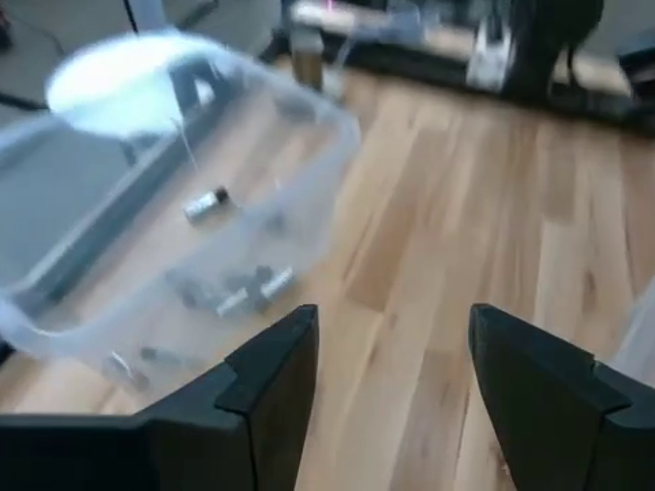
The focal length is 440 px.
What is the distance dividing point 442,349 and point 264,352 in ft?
1.110

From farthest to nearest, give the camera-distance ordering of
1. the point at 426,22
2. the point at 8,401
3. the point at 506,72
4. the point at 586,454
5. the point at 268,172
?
the point at 426,22
the point at 506,72
the point at 268,172
the point at 8,401
the point at 586,454

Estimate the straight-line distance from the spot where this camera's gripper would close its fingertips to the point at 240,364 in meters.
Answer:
0.049

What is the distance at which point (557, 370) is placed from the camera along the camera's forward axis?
0.068 meters

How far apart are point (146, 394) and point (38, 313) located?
135 mm

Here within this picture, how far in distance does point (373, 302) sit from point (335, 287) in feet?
0.132

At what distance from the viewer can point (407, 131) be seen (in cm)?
59.0

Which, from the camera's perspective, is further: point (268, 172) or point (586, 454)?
point (268, 172)

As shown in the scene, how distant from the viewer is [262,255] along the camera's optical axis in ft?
1.229

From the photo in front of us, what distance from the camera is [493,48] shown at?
2.240 ft

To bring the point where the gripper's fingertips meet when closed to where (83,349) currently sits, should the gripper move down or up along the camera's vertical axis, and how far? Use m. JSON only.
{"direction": "down", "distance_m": 0.036}

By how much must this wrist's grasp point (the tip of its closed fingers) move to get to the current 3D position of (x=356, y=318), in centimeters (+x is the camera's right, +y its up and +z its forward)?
(0.9, -4.8, 29.9)

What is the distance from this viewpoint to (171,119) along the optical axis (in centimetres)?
57.0

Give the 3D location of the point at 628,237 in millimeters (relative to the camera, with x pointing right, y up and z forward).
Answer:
(339, 9, 470)

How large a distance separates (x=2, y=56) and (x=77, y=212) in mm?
2710

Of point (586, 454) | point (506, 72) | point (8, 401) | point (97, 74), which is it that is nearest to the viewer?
point (586, 454)

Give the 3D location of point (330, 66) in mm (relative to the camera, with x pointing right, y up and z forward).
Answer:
(6, 277, 685)

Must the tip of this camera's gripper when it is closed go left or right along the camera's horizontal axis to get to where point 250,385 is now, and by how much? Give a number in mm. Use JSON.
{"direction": "left", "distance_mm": 30}

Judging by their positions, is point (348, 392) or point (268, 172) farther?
point (268, 172)

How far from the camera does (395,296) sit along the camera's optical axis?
42.3cm

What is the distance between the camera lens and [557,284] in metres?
0.430

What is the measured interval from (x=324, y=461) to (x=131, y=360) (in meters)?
0.156

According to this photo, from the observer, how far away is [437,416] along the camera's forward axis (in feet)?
1.145

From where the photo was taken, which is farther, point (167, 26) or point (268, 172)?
point (167, 26)

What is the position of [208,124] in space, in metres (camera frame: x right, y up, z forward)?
(-0.156, 0.159, 0.595)

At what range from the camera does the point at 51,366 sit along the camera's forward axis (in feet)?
1.252

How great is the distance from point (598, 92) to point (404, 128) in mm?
300
